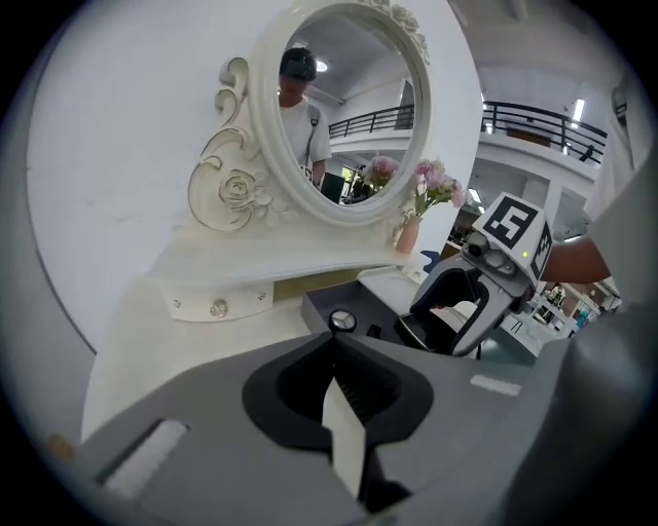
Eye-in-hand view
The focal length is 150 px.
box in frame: Yes.
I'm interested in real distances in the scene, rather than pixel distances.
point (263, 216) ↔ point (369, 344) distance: 28.6 cm.
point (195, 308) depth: 17.3 cm.
